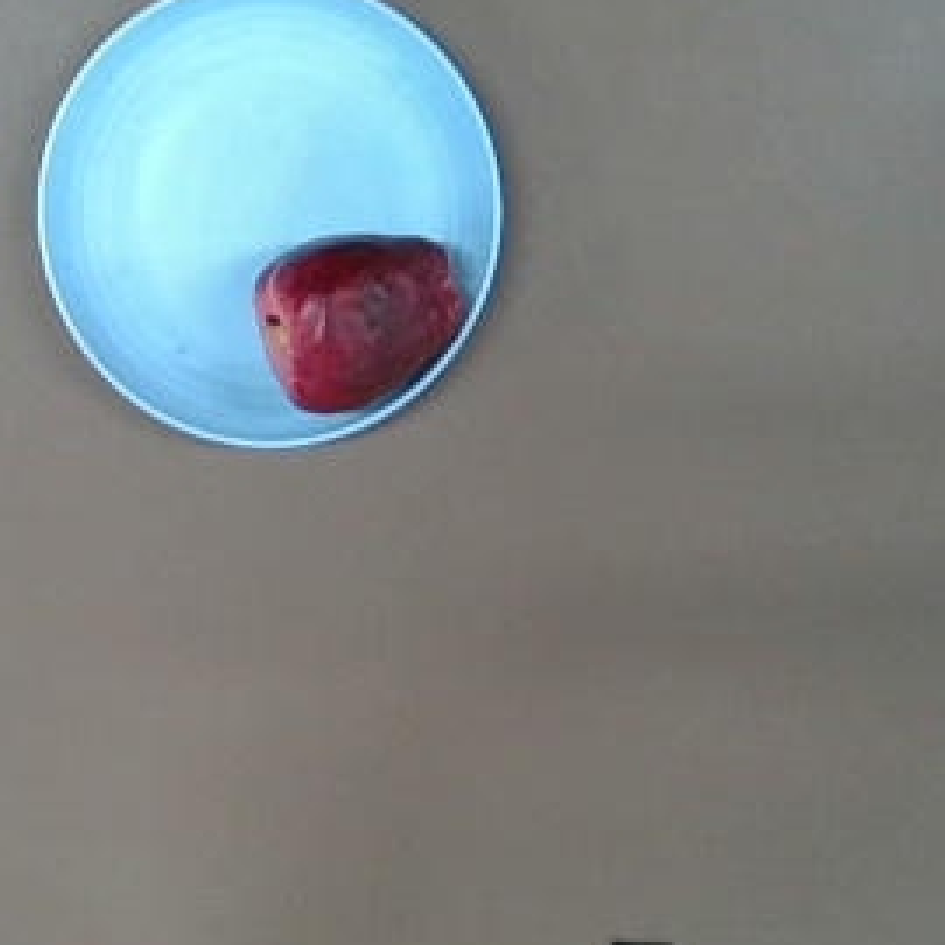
Q: If the light blue plate at <260, 117> must leave the photo by the nearest side, which way does it travel, left or right?
A: left
Q: If an opening were sized for the dark red apple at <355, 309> but the light blue plate at <260, 117> needed to pass through, would it be too wide or too narrow?
A: too narrow
Q: Which of the light blue plate at <260, 117> or the dark red apple would leave more free room in a box after being packed?
A: the dark red apple
